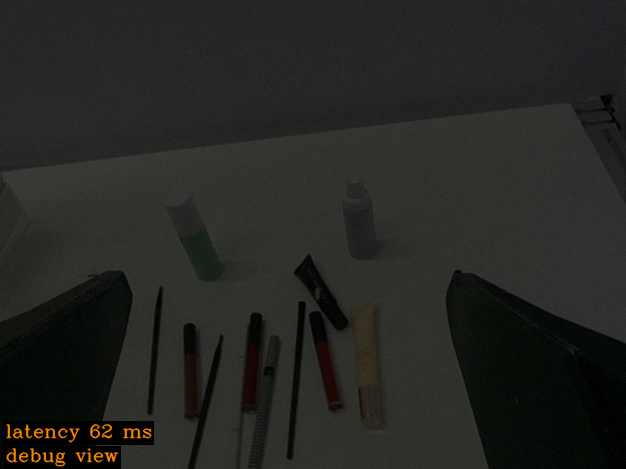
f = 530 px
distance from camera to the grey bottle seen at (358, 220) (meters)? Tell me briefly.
Around 0.548 m.
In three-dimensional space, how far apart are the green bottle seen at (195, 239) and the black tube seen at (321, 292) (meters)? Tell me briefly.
About 0.145 m apart.
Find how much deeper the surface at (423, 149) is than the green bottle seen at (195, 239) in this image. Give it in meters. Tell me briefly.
Around 0.140 m deeper.
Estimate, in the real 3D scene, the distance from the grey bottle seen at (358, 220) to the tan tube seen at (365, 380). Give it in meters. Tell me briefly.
They're about 0.161 m apart.
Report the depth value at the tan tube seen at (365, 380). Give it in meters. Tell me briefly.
Estimated at 0.468 m.
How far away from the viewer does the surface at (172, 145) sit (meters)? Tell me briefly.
Estimated at 0.864 m.
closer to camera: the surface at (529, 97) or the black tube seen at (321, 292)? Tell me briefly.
Should be the black tube seen at (321, 292).
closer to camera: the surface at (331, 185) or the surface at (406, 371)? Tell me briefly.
The surface at (406, 371), it seems.
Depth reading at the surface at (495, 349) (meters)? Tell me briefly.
I'd estimate 0.116 m.
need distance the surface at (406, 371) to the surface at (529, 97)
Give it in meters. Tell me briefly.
0.474 m
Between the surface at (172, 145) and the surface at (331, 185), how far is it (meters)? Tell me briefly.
Around 0.324 m, point to point.
